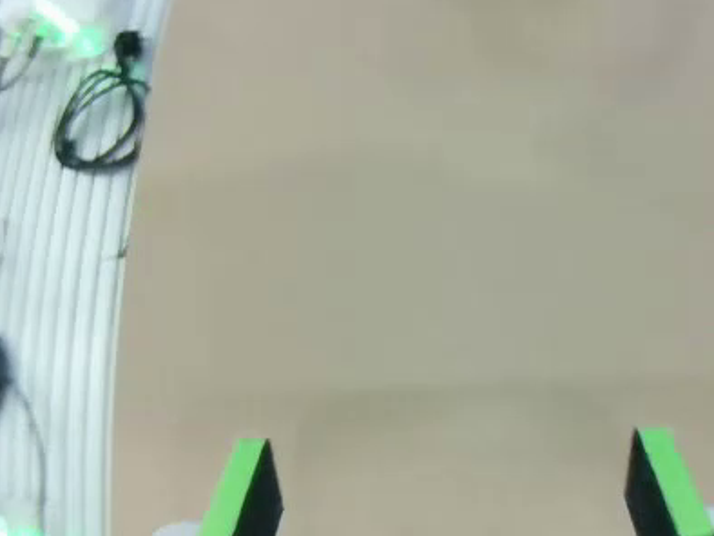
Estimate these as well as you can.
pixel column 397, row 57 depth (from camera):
560 mm
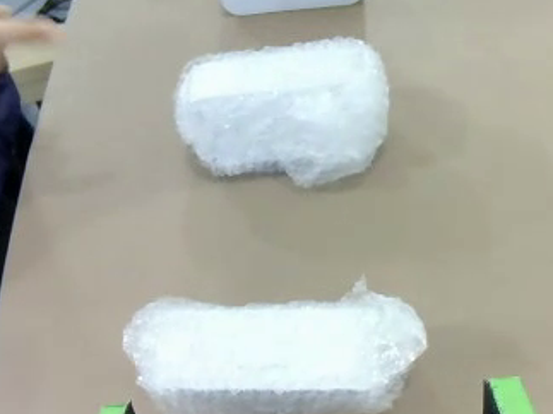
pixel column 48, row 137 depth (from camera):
558 mm
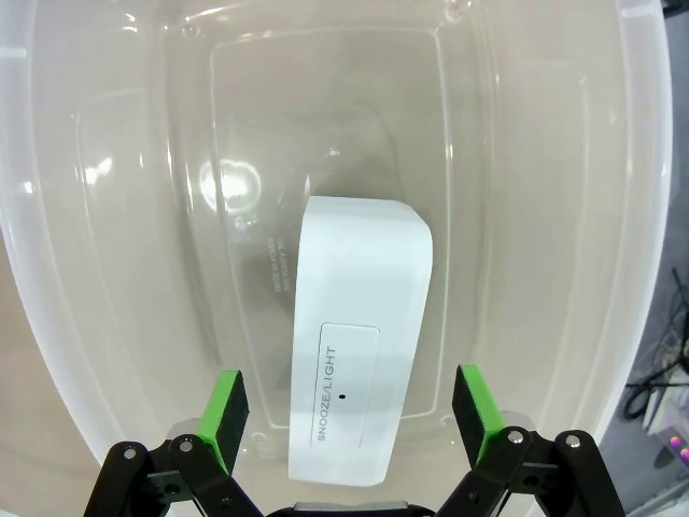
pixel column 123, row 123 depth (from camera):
171 mm
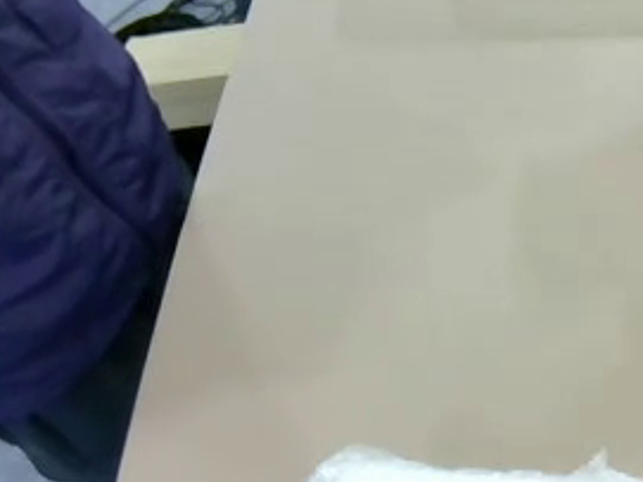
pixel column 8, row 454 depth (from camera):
1716 mm
